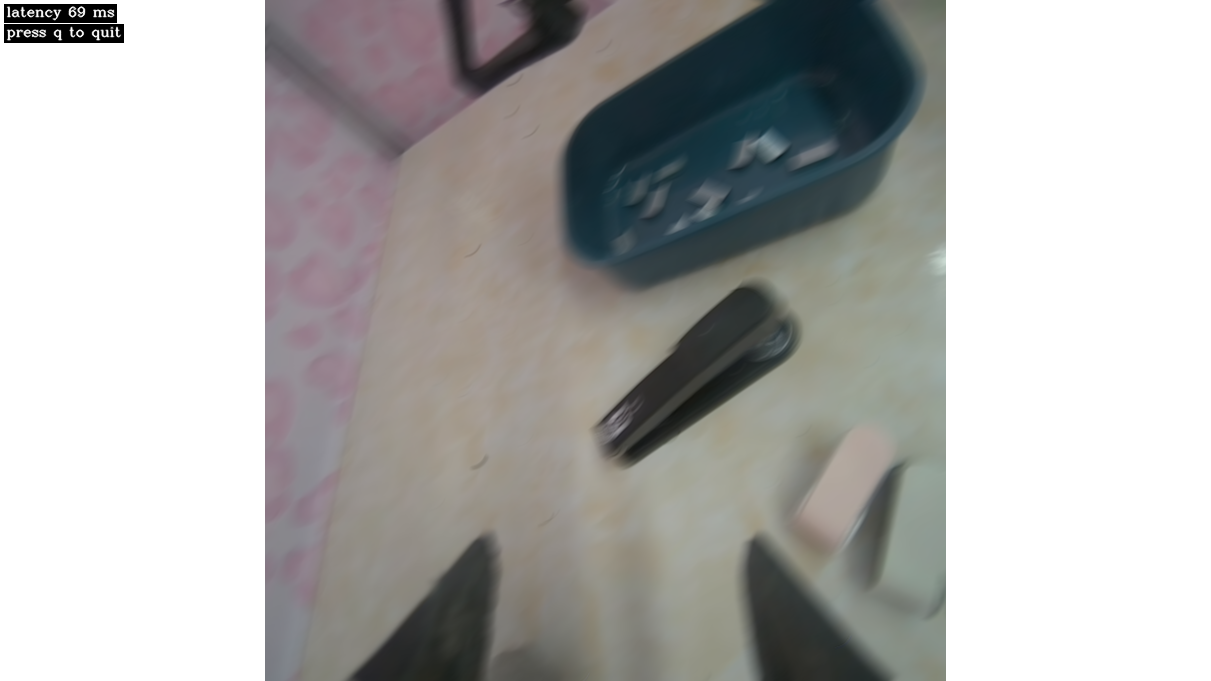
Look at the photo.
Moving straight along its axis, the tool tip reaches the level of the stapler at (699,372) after 14cm.
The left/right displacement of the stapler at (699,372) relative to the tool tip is 5cm to the right.
